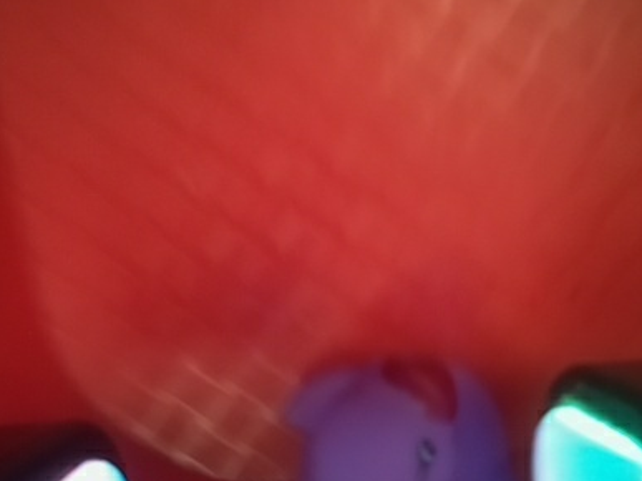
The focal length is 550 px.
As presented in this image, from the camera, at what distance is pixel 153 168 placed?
102 millimetres

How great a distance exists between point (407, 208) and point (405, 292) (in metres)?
0.015

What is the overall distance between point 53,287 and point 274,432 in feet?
0.169

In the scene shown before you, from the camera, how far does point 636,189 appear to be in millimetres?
94

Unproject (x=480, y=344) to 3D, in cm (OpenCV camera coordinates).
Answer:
(2.9, 1.9, 10.0)

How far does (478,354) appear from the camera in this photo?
0.100 metres

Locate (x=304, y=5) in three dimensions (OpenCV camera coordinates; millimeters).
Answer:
(-3, -41, 96)

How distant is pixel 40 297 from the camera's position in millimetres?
107

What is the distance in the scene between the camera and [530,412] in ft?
0.326

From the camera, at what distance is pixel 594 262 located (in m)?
0.096

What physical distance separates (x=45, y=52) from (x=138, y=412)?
7.1cm

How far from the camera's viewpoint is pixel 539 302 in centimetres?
9.8

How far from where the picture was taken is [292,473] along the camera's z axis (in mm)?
106

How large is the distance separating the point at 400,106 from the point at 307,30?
21mm
